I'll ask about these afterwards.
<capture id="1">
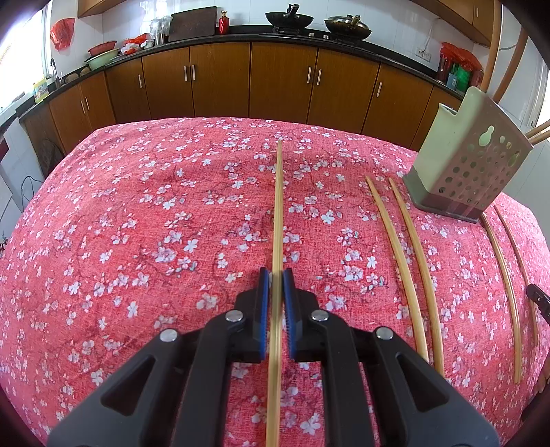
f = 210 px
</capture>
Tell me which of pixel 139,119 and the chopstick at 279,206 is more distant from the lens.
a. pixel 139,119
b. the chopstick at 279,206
a
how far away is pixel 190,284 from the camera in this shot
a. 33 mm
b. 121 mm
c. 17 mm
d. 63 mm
b
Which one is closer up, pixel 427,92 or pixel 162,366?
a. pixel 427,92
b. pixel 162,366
b
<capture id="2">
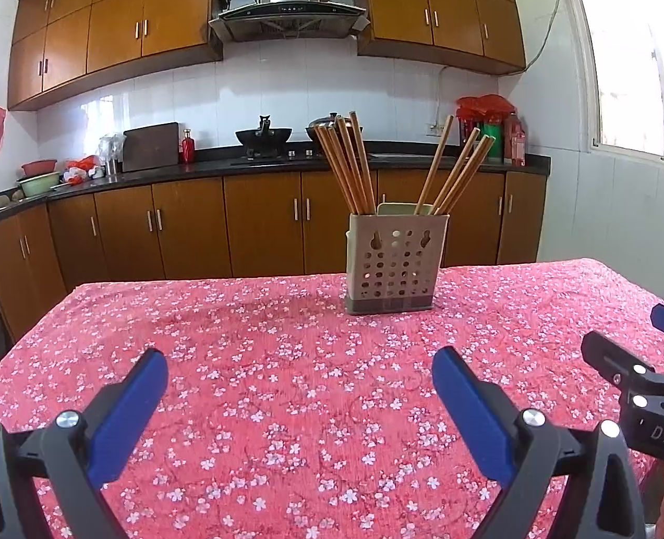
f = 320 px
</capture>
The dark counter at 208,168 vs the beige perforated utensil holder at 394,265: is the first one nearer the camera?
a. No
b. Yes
a
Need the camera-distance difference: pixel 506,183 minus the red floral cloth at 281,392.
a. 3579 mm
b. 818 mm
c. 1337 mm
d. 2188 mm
c
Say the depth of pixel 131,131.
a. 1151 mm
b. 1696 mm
b
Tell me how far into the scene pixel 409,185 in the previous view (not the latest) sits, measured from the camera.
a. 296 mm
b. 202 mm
b
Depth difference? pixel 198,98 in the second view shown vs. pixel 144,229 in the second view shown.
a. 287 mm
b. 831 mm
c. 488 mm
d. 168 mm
a
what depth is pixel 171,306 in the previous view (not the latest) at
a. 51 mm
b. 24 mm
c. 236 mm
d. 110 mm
d
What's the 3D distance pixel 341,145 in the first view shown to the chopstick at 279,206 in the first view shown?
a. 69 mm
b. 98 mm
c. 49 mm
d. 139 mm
d
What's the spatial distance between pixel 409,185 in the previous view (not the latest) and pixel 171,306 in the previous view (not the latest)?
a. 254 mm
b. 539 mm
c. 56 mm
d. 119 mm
a
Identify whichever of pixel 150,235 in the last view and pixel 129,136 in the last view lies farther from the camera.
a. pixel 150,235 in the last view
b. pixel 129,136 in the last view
b
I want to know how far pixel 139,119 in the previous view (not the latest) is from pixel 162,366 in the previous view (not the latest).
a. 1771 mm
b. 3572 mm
a
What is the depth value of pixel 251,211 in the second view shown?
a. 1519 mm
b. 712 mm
a
